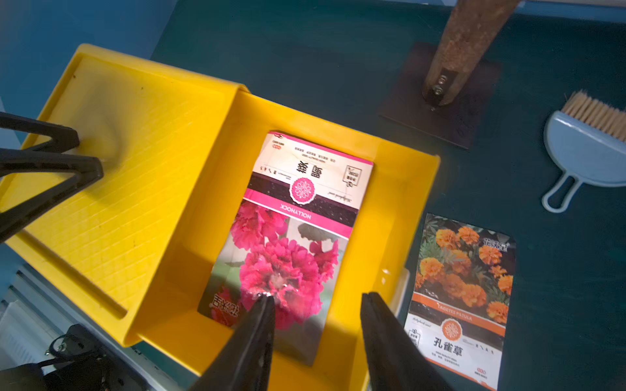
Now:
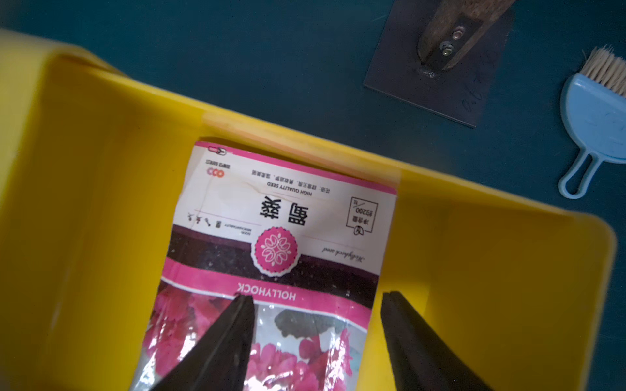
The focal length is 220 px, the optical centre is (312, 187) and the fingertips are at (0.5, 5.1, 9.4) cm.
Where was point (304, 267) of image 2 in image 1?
[317, 201]
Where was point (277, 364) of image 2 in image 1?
[296, 252]
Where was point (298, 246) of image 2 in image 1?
[315, 189]
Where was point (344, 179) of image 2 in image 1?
[343, 155]
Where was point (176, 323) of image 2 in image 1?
[248, 220]
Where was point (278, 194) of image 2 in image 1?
[307, 160]
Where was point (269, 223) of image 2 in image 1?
[301, 175]
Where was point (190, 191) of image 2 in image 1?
[262, 155]
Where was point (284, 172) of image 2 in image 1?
[311, 149]
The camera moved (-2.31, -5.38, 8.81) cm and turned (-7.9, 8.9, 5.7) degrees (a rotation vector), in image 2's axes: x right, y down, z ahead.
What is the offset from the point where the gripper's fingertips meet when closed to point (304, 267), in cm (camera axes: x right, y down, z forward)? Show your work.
Same point in image 1: (317, 201)
Lens distortion: small
Corrected for the turn = (317, 201) rotated by (7.9, -8.9, -5.7) degrees = (283, 172)
Parallax in y = 172 − 267 = -95 px
Pixels from centre = 172 − 187 = -15 px
Depth = (focal length × move down − pixels from centre × move ahead) / parallax = (220 × (-5.38) − (-15) × 8.81) / (-95) = (-1183.6 − (-132.15)) / (-95) = -1051.45 / (-95) = 11.1 cm
Right of the camera ≈ -0.4 cm
Down from the camera ≈ 3.8 cm
From the fingertips = (right, down, depth) − fingertips = (-0.4, 3.8, 11.1) − (0.5, 5.1, 9.4) = (-0.9, -1.3, 1.7) cm
Between the fingers? no
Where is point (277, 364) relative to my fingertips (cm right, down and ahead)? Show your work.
Same point in image 1: (296, 252)
Lens distortion: small
Corrected for the turn = (296, 252) rotated by (7.9, -8.9, -5.7) degrees = (267, 224)
Parallax in y = 224 − 364 = -140 px
Pixels from centre = 224 − 187 = 37 px
Depth = (focal length × move down − pixels from centre × move ahead) / parallax = (220 × (-5.38) − 37 × 8.81) / (-140) = (-1183.6 − 325.97) / (-140) = -1509.57 / (-140) = 10.8 cm
Right of the camera ≈ -1.7 cm
Down from the camera ≈ 8.1 cm
From the fingertips = (right, down, depth) − fingertips = (-1.7, 8.1, 10.8) − (0.5, 5.1, 9.4) = (-2.2, 3.0, 1.4) cm
Between the fingers? no
